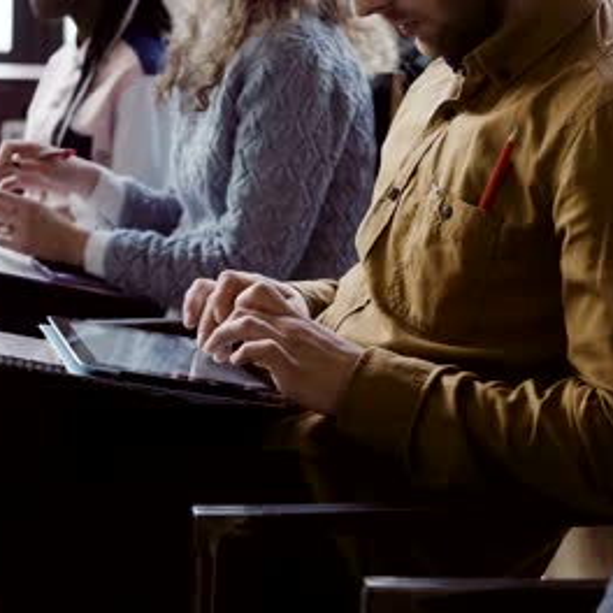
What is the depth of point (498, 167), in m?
1.111
